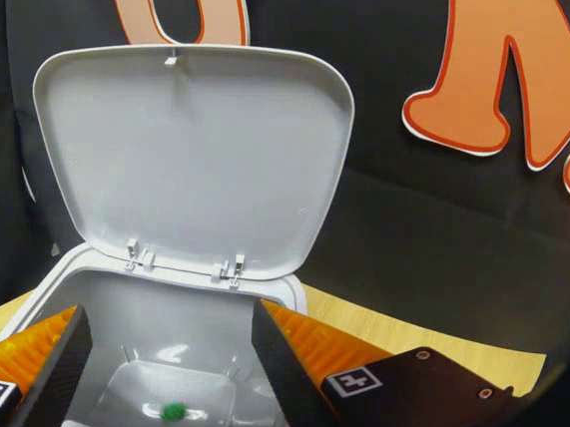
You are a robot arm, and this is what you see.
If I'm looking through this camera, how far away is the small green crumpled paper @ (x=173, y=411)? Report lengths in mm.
366 mm
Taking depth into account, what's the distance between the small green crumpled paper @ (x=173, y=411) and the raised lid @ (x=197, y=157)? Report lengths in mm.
408 mm
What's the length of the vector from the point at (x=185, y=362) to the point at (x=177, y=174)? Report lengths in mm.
345 mm
